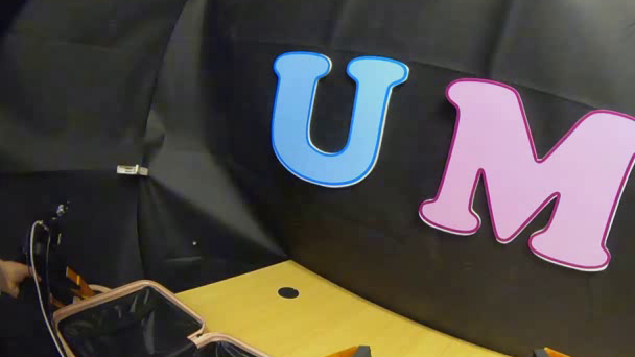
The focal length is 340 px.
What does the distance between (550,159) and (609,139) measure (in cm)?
11.1

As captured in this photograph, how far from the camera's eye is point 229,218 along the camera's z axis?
43.00 inches

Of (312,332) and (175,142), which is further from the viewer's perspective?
(175,142)

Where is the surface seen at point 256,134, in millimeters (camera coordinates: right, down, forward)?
(-178, -138, 934)

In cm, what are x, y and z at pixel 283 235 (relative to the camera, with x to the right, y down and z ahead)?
(-10.7, 18.5, 99.2)

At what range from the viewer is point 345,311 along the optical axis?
79.3cm

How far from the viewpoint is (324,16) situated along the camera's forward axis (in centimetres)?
74.1

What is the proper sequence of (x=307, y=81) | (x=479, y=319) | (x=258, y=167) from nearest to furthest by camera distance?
(x=479, y=319) < (x=307, y=81) < (x=258, y=167)

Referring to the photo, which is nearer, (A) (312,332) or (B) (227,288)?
(A) (312,332)

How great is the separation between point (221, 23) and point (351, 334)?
1.126 meters

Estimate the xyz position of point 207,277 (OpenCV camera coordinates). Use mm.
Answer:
(-416, 364, 1103)

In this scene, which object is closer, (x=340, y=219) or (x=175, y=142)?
(x=340, y=219)

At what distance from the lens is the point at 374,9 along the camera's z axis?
25.77 inches

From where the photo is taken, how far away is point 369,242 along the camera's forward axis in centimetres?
75.7

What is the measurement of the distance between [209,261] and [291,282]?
36.7 cm

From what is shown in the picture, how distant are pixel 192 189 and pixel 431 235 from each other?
2.679 ft

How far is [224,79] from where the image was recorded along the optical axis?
39.46 inches

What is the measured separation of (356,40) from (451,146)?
346mm

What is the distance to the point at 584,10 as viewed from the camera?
0.386 metres

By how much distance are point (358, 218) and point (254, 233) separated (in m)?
0.449

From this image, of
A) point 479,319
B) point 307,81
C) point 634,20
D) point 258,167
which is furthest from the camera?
point 258,167

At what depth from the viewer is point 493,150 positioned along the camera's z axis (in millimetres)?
516

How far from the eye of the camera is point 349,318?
29.85 inches
